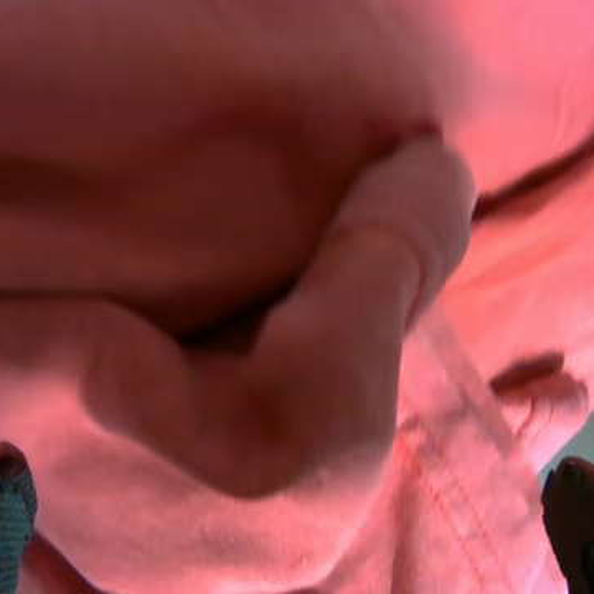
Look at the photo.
Aiming the tool tip at the fabric @ x=116, y=200 without moving forward requires 3.2 cm to the left and 4.4 cm up.
Depth-wise, along the approach, the fabric @ x=116, y=200 lies in front of the fingers by 2.8 cm.
